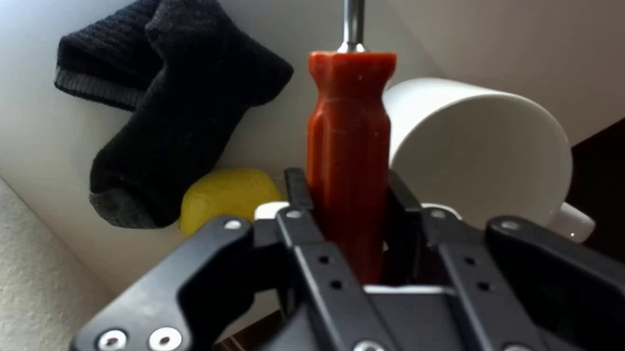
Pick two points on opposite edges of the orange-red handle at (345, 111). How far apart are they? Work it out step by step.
Real size: about 2.4 cm
Endpoints: (314, 109), (386, 114)
Size in pixels = sqrt((386 - 314)^2 + (114 - 109)^2) = 72 px
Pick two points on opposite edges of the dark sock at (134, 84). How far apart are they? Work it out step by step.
Real size: about 12.4 cm
Endpoints: (76, 31), (217, 160)
Size in pixels = sqrt((217 - 76)^2 + (160 - 31)^2) = 191 px
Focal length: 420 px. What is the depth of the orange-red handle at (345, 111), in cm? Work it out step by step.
Depth = focal length * real size / size in pixels = 420 * 2.4 / 72 = 14.0 cm
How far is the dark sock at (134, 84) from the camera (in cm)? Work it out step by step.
Depth = focal length * real size / size in pixels = 420 * 12.4 / 191 = 27.3 cm
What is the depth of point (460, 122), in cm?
29.1
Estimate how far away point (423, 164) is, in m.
0.308
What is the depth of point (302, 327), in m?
0.085
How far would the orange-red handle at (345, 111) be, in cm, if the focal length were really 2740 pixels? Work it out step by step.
Depth = focal length * real size / size in pixels = 2740 * 2.4 / 72 = 91.3 cm
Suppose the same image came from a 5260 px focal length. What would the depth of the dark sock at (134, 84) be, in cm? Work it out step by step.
Depth = focal length * real size / size in pixels = 5260 * 12.4 / 191 = 341.5 cm
